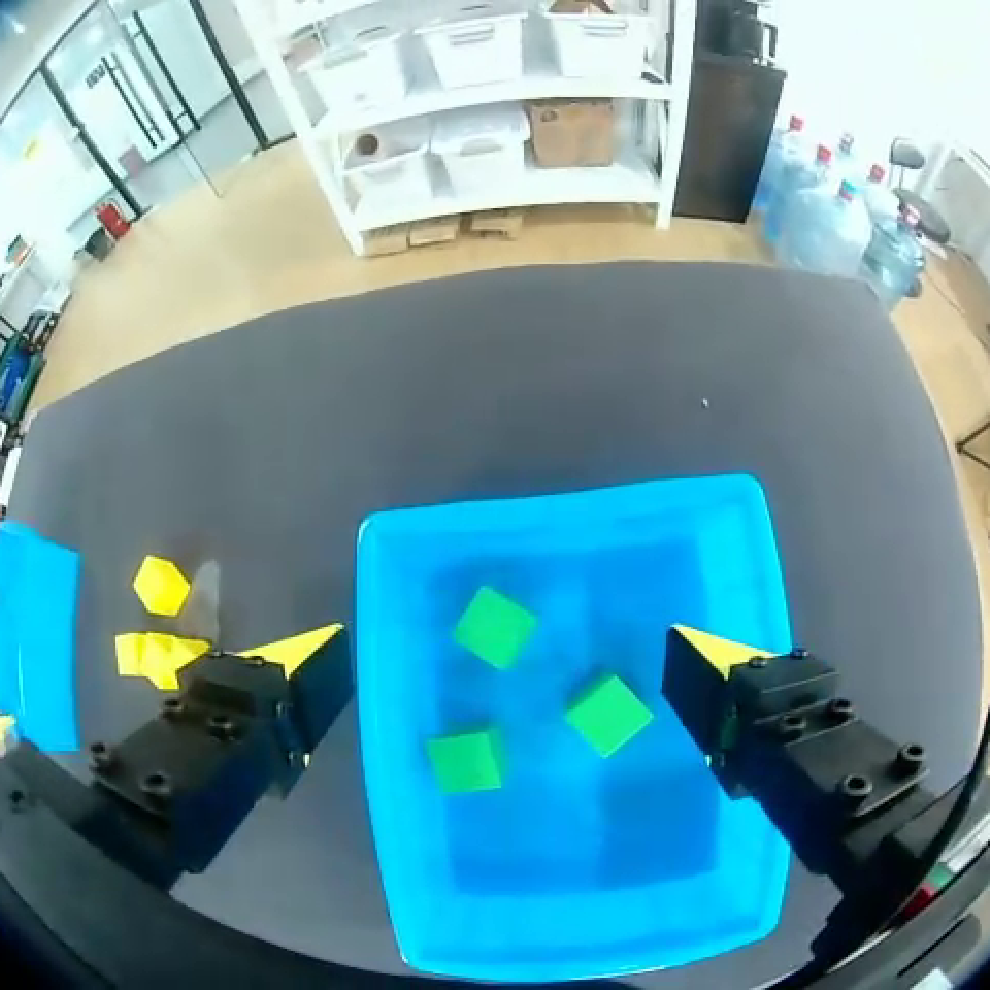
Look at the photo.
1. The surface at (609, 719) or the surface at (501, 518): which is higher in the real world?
The surface at (501, 518)
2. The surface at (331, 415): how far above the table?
About 0.0 cm
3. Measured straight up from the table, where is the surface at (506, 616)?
About 2.8 cm
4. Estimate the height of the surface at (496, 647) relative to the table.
About 2.6 cm
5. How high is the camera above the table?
About 23.3 cm
